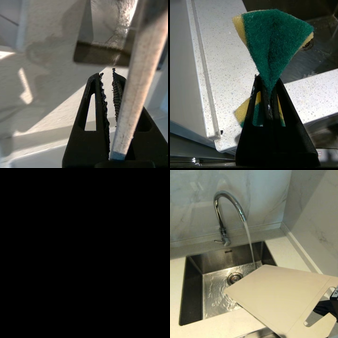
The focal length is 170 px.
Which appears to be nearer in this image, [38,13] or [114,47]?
[38,13]

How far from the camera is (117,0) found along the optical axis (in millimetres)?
621

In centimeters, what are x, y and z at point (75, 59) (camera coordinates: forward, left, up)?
(35.8, 1.8, 5.0)

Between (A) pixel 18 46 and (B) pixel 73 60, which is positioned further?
(B) pixel 73 60

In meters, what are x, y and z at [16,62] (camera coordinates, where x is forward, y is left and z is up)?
(0.289, 0.113, 0.035)

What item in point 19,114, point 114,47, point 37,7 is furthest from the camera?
point 114,47

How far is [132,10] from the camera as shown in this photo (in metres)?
0.677

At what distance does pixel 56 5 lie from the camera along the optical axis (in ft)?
0.948

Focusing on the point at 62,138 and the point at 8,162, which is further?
the point at 62,138

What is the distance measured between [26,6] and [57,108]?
0.210 m

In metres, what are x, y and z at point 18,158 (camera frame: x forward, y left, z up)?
(0.318, 0.122, -0.138)

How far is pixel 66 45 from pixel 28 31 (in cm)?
7.7

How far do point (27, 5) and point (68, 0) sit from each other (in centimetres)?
7.1

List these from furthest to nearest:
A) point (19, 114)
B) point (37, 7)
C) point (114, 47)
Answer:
point (114, 47)
point (19, 114)
point (37, 7)

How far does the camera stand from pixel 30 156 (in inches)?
13.08

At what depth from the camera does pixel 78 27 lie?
0.329m

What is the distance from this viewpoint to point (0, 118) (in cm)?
31.4

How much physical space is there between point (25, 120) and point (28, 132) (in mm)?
35

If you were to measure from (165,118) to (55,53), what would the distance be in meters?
0.554

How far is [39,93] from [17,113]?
55 mm

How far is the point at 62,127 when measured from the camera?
41.4cm

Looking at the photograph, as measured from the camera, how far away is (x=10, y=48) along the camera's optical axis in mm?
283

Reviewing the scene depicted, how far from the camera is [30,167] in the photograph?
310 millimetres
